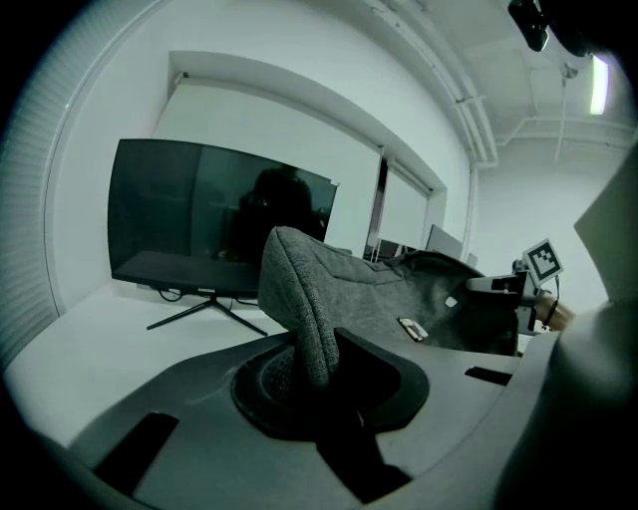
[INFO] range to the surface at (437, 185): 117 cm.
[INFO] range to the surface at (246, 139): 54 cm.
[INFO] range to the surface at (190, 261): 30 cm.
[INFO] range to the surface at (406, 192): 115 cm.
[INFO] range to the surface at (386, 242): 119 cm.
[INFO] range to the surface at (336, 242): 86 cm.
